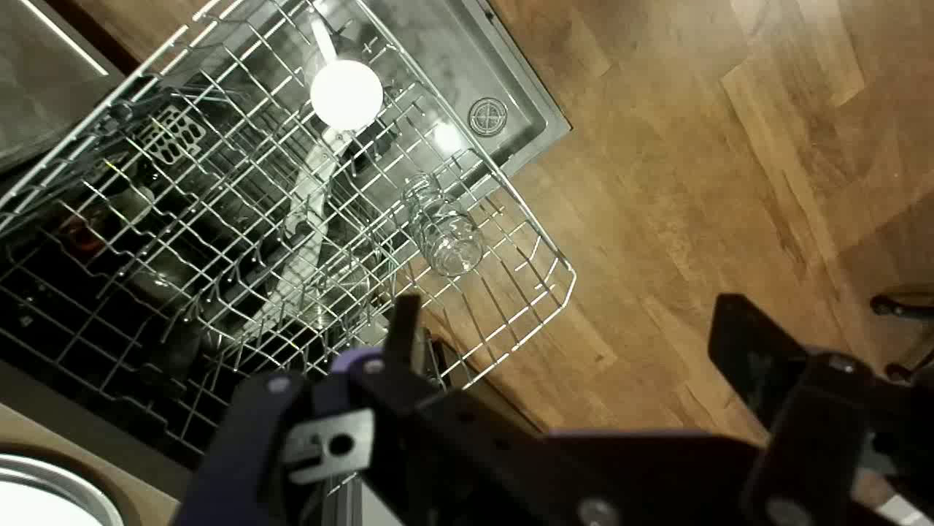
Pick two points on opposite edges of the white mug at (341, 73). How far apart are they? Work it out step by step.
True size ≈ 6.5 cm
Edges: (316, 73), (375, 74)
Apparent size = √((375 − 316)² + (74 − 73)²) = 59 px
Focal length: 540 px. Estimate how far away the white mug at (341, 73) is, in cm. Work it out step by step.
Depth = focal length × true size / apparent size = 540 × 6.5 / 59 = 59.5 cm
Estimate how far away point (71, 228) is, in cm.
76.1
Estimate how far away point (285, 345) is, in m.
0.875
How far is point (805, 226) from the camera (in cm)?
174.9
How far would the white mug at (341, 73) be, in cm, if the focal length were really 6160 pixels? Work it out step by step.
Depth = focal length × true size / apparent size = 6160 × 6.5 / 59 = 678.6 cm
